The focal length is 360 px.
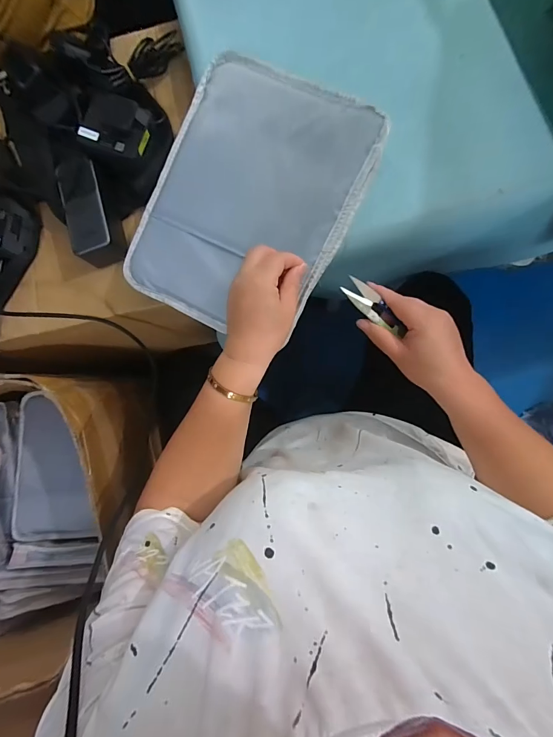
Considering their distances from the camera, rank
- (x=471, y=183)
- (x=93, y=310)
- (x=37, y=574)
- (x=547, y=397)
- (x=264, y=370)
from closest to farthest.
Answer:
(x=264, y=370)
(x=471, y=183)
(x=93, y=310)
(x=37, y=574)
(x=547, y=397)

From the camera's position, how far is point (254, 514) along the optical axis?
0.882 ft

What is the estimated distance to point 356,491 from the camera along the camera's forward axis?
284mm

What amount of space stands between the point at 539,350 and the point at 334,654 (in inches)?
44.72

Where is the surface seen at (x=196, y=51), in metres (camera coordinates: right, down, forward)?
(-0.105, -0.417, 0.472)

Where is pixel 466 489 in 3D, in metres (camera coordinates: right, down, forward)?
(0.143, 0.091, 0.270)

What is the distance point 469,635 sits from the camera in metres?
0.197

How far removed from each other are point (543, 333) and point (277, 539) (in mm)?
1109

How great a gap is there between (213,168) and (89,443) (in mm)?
414

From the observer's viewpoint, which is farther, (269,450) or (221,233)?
(269,450)

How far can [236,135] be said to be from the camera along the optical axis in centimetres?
41.7

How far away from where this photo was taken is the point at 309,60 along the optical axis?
0.461 metres

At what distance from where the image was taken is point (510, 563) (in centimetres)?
22.3

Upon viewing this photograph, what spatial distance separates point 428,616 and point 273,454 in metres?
0.290

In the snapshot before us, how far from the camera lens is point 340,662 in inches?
7.55

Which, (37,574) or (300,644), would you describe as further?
(37,574)

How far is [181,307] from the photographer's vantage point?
0.433 m

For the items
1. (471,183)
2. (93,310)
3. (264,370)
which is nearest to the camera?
(264,370)

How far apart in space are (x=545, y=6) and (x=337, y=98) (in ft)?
0.905

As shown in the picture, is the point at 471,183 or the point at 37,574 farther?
the point at 37,574

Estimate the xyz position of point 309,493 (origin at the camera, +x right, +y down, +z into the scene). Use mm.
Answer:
(26, 99, 283)

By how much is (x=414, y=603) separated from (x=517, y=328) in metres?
1.118

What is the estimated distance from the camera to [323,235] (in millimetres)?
398
